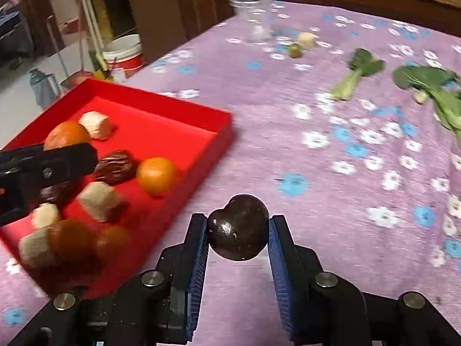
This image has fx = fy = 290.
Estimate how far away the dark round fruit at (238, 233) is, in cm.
12.3
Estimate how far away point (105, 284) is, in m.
0.170
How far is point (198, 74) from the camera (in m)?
0.429
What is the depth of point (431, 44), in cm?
45.8
